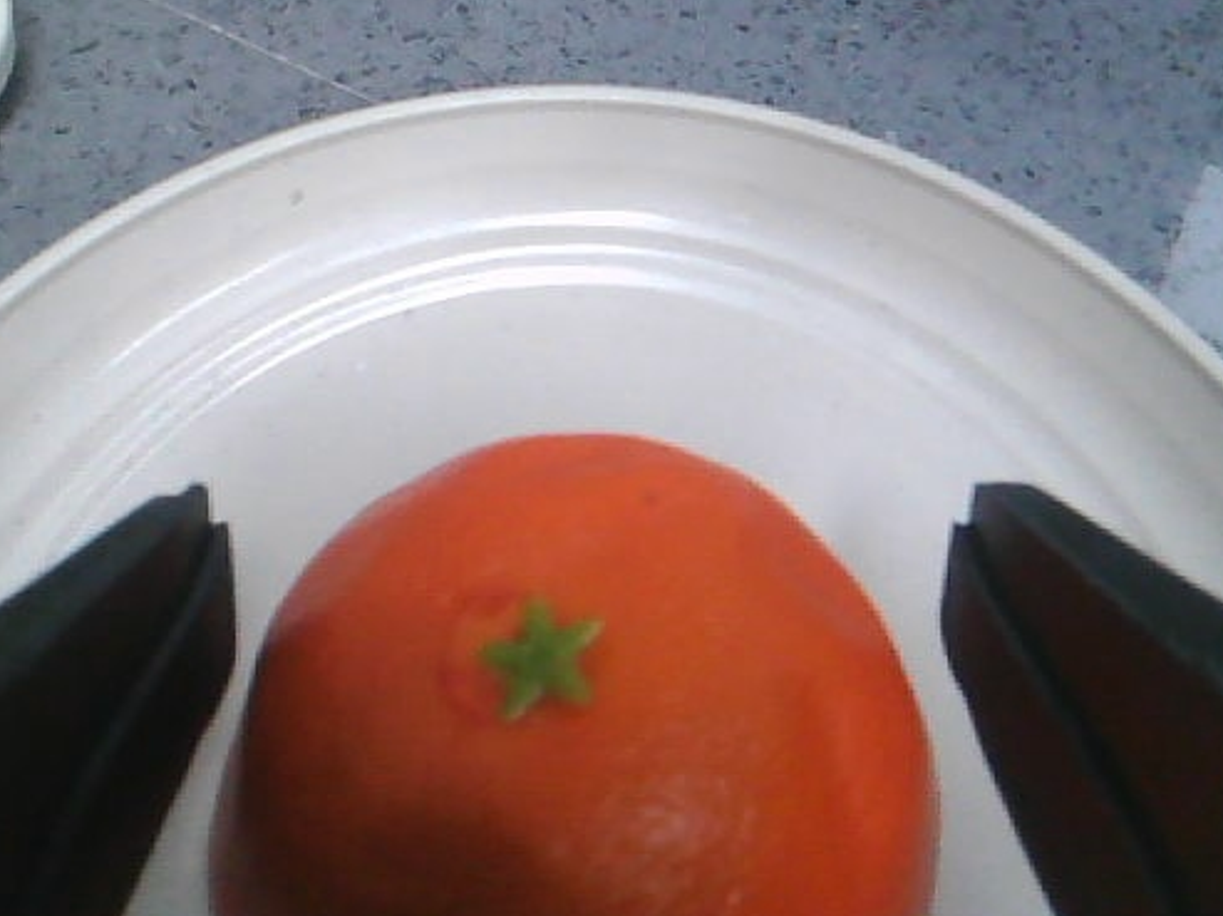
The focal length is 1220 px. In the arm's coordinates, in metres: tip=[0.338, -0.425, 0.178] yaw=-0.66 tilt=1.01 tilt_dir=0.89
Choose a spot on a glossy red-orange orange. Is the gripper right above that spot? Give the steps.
Glossy red-orange orange: pixel (715, 770)
Spot straight below the gripper: (582, 635)
Gap right in the image ≈ 0.010 m
Gap up in the image ≈ -0.013 m
Image right, in the arm's axes = (cos(yaw), sin(yaw)) = (cos(-0.66), sin(-0.66)) = (0.790, -0.613)
Image up, in the arm's axes = (-sin(yaw), cos(yaw)) = (0.613, 0.790)
Move = gap right * image right + gap up * image up = 0.010 * (0.790, -0.613) + (-0.013) * (0.613, 0.790) = (0.000, -0.016) m
Goal = tip + move = (0.338, -0.425) + (0.000, -0.016) = (0.338, -0.441) m
Length of the move = sqrt(0.000^2 + (-0.016)^2) = 0.016 m
Lined up (within 0.02 m)? 0.016 < 0.02, so yes
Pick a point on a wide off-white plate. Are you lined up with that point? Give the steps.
Wide off-white plate: pixel (373, 294)
Spot straight below the gripper: (582, 635)
Gap right in the image ≈ -0.032 m
Gap up in the image ≈ 0.072 m
Image right, in the arm's axes = (cos(yaw), sin(yaw)) = (cos(-0.66), sin(-0.66)) = (0.790, -0.613)
Image up, in the arm's axes = (-sin(yaw), cos(yaw)) = (0.613, 0.790)
Move = gap right * image right + gap up * image up = -0.032 * (0.790, -0.613) + 0.072 * (0.613, 0.790) = (0.019, 0.076) m
Goal = tip + move = (0.338, -0.425) + (0.019, 0.076) = (0.357, -0.349) m
Length of the move = sqrt(0.019^2 + 0.076^2) = 0.078 m
Lined up (within 0.02 m)? 0.078 >= 0.02, so no
